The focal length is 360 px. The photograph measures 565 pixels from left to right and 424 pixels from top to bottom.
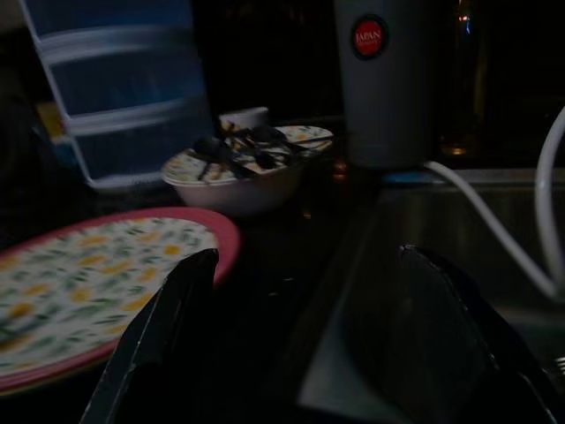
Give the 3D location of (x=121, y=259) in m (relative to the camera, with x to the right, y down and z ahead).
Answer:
(-0.123, 0.044, 0.274)

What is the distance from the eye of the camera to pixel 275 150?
1.143 feet

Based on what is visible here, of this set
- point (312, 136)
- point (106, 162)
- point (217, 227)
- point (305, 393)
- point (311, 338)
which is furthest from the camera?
point (106, 162)

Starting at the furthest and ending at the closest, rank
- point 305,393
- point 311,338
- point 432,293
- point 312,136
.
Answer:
point 312,136 → point 311,338 → point 305,393 → point 432,293

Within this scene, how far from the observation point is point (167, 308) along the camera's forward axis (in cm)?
7.6

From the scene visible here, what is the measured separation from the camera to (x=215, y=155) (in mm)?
375

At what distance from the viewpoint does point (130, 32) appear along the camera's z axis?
479 millimetres

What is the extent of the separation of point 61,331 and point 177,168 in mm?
228

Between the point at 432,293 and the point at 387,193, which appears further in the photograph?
the point at 387,193

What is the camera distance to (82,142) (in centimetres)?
52.1

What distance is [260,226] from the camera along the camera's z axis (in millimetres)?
328

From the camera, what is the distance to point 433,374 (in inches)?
3.39

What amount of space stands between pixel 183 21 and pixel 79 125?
0.771 feet

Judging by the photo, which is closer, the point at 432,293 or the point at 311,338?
the point at 432,293

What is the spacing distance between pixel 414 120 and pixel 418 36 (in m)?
0.092

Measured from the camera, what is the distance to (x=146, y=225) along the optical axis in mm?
327

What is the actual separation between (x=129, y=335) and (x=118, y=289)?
17.8 cm

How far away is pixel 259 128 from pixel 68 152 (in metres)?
0.305

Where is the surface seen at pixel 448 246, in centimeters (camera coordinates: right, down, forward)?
(21.1, 5.4, 44.0)

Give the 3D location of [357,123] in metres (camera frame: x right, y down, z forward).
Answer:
(0.098, -0.101, 0.452)

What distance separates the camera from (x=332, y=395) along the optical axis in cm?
16.6
